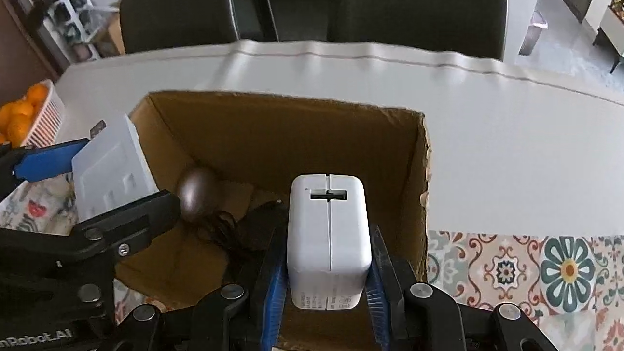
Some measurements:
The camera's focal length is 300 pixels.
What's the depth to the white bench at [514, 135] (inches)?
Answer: 13.3
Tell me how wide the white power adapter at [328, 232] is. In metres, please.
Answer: 0.027
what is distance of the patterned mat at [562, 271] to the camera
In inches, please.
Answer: 9.3
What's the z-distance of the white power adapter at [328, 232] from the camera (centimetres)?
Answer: 9.7
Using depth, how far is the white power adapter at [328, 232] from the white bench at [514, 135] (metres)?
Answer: 0.352
